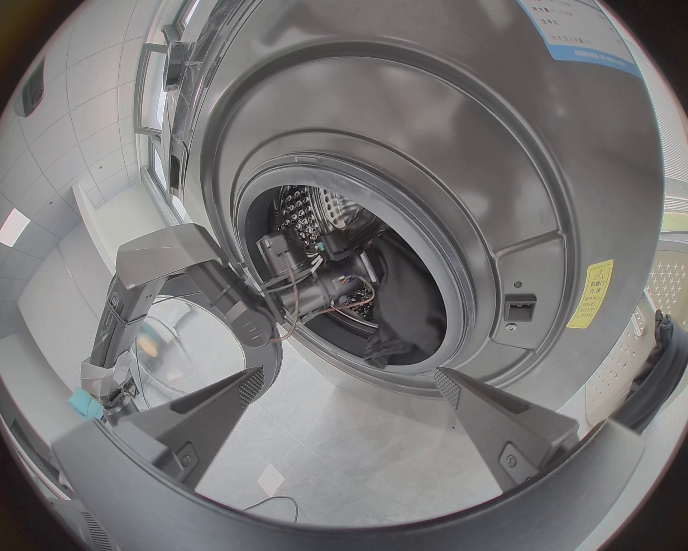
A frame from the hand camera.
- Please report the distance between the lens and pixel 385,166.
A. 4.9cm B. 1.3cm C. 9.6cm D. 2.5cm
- C. 9.6cm
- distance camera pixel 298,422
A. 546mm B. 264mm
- A. 546mm
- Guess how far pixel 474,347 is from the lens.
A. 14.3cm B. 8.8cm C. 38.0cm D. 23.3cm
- A. 14.3cm
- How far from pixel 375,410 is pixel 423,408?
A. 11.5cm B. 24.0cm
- B. 24.0cm
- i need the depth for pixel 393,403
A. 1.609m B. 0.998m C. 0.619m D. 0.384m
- D. 0.384m
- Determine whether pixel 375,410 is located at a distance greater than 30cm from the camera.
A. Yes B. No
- A. Yes
